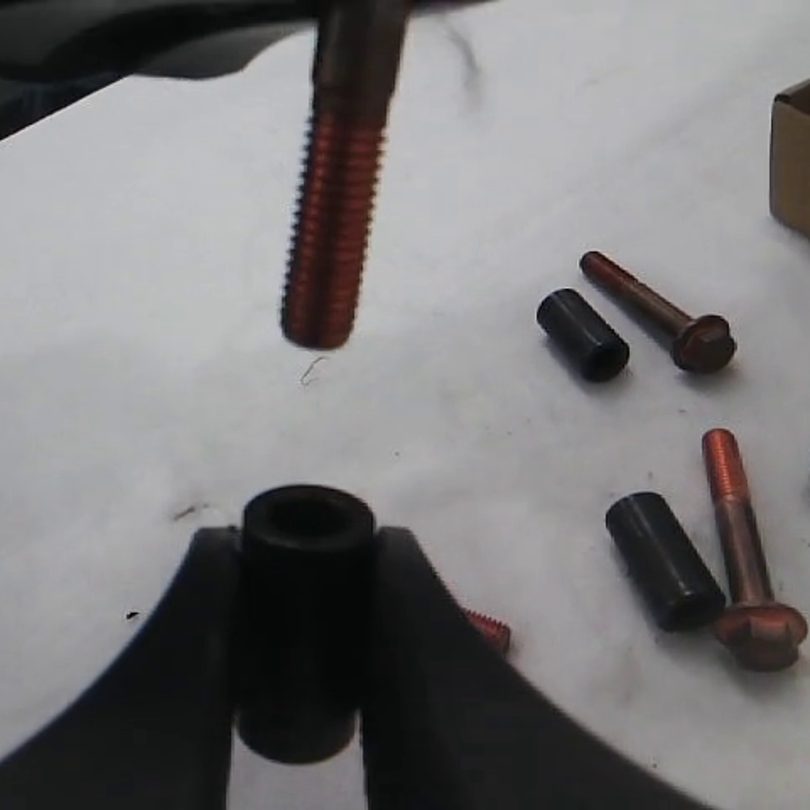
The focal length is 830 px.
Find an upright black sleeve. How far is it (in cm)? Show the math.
Location: (306, 611)
Endpoints: (298, 764), (311, 484)
Span in the image = √((311 - 298)² + (764 - 484)²) = 280 px
Physical span ≈ 3.5 cm
Distance = focal length · physical span / span in the image = 830 · 3.5 / 280 = 10.4 cm
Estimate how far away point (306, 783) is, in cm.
22.1
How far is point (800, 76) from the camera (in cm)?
37.6
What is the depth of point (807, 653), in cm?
20.9
